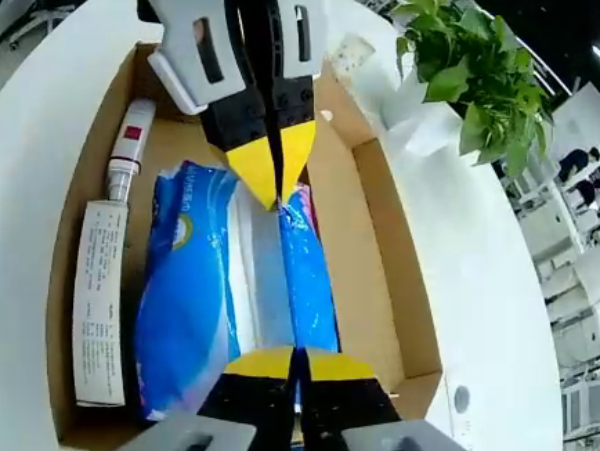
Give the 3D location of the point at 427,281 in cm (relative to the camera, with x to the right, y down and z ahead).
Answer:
(17.5, 7.8, 36.9)

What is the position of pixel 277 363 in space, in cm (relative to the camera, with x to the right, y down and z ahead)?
(-0.8, 4.7, 9.2)

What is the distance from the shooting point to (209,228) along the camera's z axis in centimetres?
12.7

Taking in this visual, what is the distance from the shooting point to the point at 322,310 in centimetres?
13.9

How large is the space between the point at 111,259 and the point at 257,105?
0.12 m

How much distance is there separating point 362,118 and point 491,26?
0.814ft

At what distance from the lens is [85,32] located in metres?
0.27

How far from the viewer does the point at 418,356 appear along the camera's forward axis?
0.852 ft

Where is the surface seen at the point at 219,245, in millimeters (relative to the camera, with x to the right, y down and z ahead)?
(-36, 9, 127)

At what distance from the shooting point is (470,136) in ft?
1.25

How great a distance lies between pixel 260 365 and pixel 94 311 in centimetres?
9.9

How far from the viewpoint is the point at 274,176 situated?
14.6 centimetres

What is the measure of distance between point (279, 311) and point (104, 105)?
6.83 inches

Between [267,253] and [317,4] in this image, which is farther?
[267,253]

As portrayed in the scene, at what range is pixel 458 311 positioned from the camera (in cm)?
37.6

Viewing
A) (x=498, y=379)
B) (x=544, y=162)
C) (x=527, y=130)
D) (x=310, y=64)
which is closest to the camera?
(x=310, y=64)

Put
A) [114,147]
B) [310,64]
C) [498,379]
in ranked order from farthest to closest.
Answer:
[498,379] → [114,147] → [310,64]

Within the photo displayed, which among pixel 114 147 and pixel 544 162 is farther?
pixel 544 162

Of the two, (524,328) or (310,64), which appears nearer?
(310,64)

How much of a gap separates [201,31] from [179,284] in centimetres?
10.1

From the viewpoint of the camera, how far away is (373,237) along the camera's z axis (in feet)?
1.06

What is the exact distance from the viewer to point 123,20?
318 millimetres

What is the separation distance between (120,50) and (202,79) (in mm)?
338
